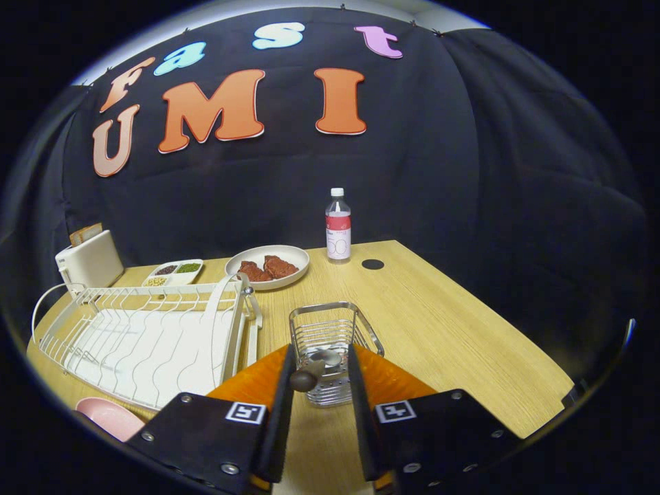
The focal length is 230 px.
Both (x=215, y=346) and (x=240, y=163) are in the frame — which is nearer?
(x=215, y=346)

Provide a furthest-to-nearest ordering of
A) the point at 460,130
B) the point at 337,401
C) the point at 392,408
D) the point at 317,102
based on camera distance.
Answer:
1. the point at 460,130
2. the point at 317,102
3. the point at 337,401
4. the point at 392,408

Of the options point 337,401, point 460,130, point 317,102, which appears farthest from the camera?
point 460,130

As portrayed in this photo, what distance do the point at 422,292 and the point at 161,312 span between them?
47.0 cm

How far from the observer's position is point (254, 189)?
0.592 metres

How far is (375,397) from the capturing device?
7.6cm

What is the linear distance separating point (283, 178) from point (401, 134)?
411 millimetres

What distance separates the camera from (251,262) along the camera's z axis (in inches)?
19.33

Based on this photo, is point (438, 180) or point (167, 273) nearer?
point (167, 273)

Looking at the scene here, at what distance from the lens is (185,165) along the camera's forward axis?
1.699ft

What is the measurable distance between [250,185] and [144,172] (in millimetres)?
374

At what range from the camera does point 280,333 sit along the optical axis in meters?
0.285

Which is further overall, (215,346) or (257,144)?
(257,144)

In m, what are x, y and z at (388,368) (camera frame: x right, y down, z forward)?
(0.033, 0.075, 0.103)

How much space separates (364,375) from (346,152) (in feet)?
2.116

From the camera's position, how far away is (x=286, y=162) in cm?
58.4

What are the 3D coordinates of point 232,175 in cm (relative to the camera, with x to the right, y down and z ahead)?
(-27.1, -23.6, 56.4)

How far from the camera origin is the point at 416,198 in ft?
2.263

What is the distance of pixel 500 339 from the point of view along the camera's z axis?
219mm

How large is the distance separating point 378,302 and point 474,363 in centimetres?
19.6

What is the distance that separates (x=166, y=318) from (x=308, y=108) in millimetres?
685

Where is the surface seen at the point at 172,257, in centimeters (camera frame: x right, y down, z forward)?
(-50.9, 3.1, 60.2)

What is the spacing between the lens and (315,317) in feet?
1.062
